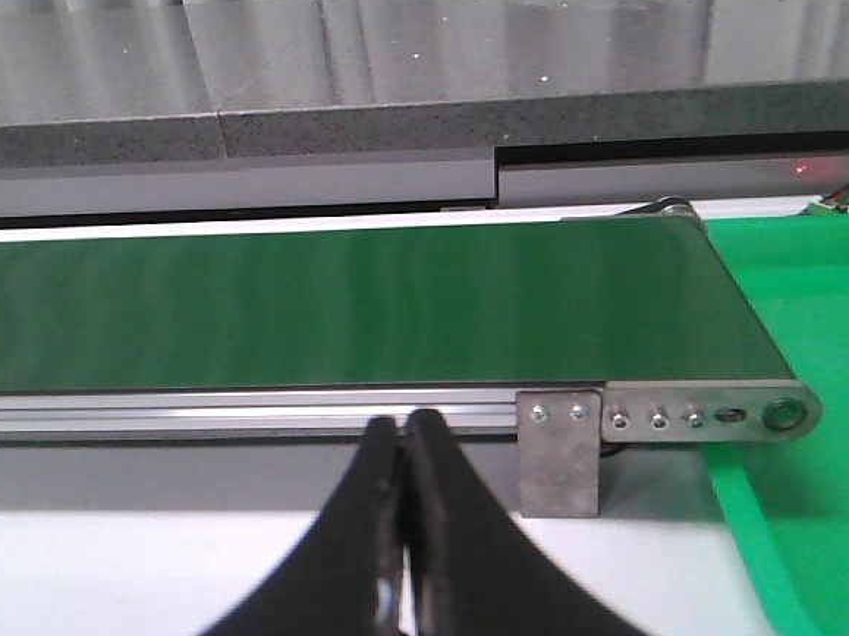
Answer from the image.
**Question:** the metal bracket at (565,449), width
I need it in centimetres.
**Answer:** Maybe 3.3 cm.

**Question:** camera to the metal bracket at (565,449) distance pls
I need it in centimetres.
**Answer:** 30.5 cm or so.

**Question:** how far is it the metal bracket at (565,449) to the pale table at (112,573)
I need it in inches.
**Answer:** It comes to 8.1 in.

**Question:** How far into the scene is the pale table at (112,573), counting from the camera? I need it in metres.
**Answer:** About 0.319 m.

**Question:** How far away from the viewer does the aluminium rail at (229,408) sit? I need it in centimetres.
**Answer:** Maybe 31.6 cm.

